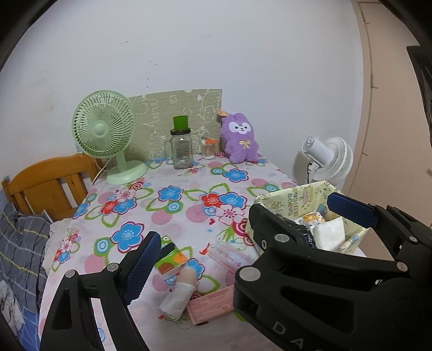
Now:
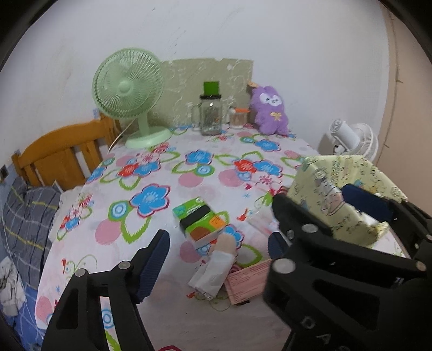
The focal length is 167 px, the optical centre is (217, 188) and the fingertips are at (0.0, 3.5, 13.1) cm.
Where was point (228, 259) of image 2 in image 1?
[188, 289]
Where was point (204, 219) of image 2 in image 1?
[169, 255]
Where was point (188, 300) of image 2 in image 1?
[159, 321]
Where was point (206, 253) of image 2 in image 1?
[173, 283]
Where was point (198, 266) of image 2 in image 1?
[166, 294]
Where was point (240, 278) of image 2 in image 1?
[199, 304]
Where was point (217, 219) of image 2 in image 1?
[180, 256]
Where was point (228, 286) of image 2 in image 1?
[190, 310]
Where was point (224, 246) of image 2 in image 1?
[185, 278]
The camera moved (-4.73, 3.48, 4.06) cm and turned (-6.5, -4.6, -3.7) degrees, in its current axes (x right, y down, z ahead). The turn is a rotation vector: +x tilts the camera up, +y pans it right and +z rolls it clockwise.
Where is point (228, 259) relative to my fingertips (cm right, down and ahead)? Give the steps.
In image 1: (188, 289)
Lens distortion: too large to triangulate
Depth by eye ≈ 19.0 cm
Right of the camera ≈ 1.2 cm
Down from the camera ≈ 8.7 cm
From the fingertips = (right, down, depth) − fingertips = (1.2, 8.7, 19.0) − (0.0, 3.5, 13.1) = (1.2, 5.2, 5.9) cm
Would the fingertips close on that exact spot? no
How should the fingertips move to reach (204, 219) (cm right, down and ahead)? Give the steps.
In image 1: (169, 255)
Lens distortion: too large to triangulate
Depth by eye ≈ 23.3 cm
Right of the camera = (x − centre x) × depth ÷ focal length = (204 − 217) × 23.3 ÷ 167 = -1.8 cm
Down from the camera = (y − centre y) × depth ÷ focal length = (219 − 188) × 23.3 ÷ 167 = 4.3 cm
From the fingertips = (right, down, depth) − fingertips = (-1.8, 4.3, 23.3) − (0.0, 3.5, 13.1) = (-1.8, 0.8, 10.2) cm
Would the fingertips close on that exact spot? no
